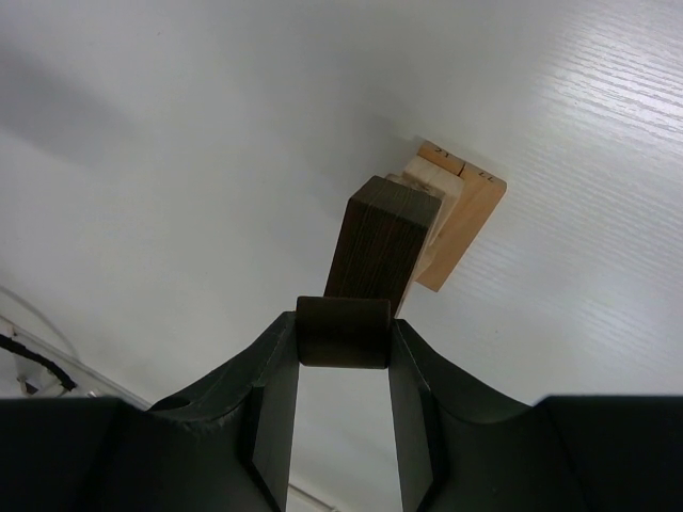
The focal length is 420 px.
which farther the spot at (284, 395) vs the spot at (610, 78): the spot at (610, 78)
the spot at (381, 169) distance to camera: 24 cm
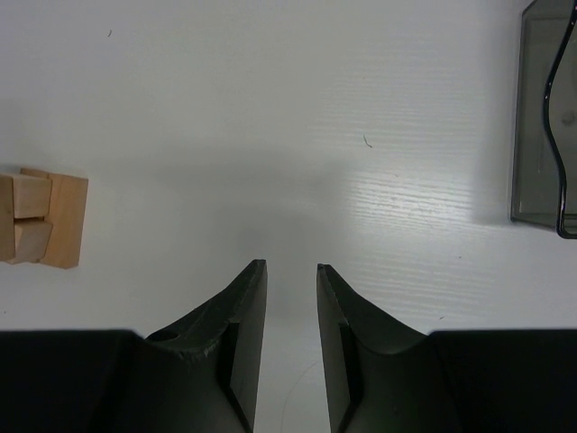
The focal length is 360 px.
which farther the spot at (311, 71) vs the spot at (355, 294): the spot at (311, 71)
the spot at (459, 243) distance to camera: 27 cm
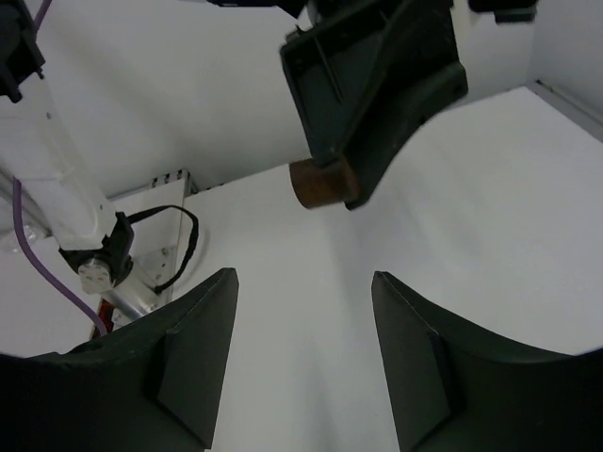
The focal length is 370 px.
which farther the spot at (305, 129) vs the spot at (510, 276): the spot at (510, 276)
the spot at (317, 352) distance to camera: 45 cm
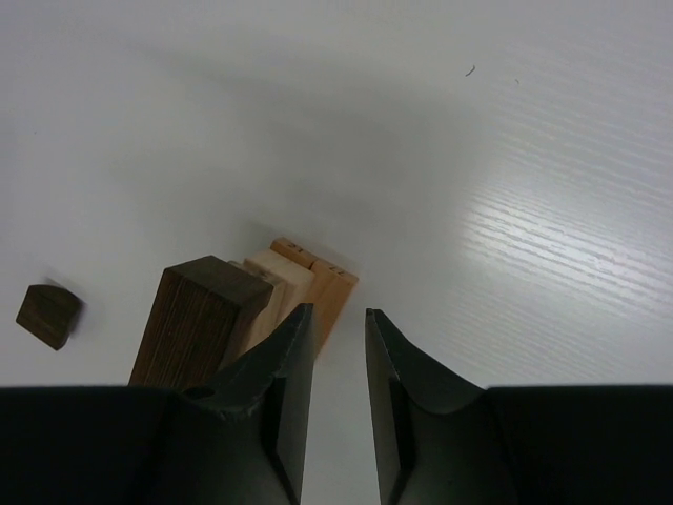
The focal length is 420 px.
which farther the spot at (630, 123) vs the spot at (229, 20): the spot at (229, 20)
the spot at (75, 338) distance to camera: 28 cm
